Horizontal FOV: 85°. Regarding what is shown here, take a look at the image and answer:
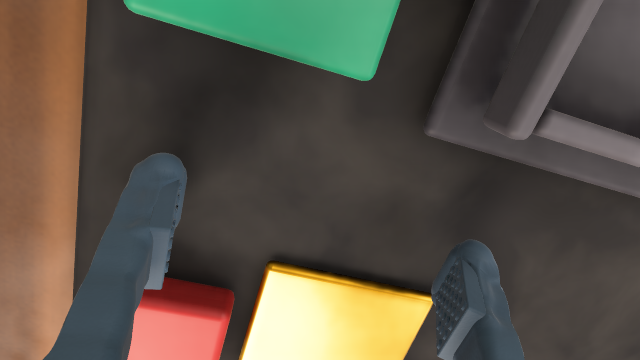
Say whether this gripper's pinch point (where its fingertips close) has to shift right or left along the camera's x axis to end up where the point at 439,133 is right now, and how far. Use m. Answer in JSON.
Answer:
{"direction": "right", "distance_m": 0.043}

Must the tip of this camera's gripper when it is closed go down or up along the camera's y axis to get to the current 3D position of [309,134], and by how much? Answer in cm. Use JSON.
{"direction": "up", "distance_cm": 3.6}

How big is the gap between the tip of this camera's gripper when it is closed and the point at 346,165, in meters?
0.03

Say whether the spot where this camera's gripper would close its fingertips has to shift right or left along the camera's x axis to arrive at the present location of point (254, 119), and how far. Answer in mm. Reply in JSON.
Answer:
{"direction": "left", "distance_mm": 23}

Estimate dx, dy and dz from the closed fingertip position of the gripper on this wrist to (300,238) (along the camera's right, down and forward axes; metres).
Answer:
(-0.008, 0.006, 0.013)

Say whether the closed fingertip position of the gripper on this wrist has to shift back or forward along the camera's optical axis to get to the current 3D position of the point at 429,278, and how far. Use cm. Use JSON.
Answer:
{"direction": "forward", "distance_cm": 2.7}

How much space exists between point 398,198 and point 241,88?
75mm

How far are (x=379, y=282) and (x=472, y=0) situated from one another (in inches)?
4.59

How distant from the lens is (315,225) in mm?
146

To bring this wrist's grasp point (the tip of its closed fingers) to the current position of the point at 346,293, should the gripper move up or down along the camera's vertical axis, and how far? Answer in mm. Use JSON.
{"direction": "down", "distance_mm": 31}

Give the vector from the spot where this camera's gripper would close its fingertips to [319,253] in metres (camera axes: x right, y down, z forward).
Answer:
(0.000, 0.013, 0.017)

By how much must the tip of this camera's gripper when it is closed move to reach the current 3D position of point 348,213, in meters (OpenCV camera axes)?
(0.013, -0.005, 0.010)

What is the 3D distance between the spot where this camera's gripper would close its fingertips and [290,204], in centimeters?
1.6

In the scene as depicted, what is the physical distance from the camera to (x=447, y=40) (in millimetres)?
121

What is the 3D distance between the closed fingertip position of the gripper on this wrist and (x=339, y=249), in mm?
22

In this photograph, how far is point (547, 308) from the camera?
174 millimetres

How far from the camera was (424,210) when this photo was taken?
0.15 m

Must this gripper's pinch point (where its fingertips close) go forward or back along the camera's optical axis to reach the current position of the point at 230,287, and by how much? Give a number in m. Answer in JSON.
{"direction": "forward", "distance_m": 0.021}

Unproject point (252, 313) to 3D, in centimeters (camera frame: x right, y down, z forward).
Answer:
(-3.0, 6.0, 15.7)
